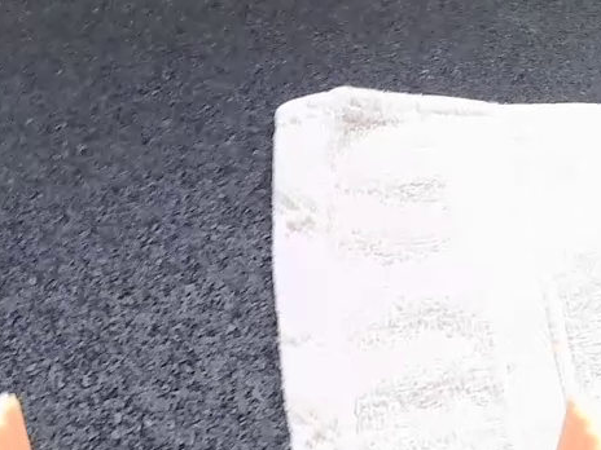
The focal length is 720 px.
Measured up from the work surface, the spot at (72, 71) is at 0.0cm.
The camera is 19.0cm above the work surface.
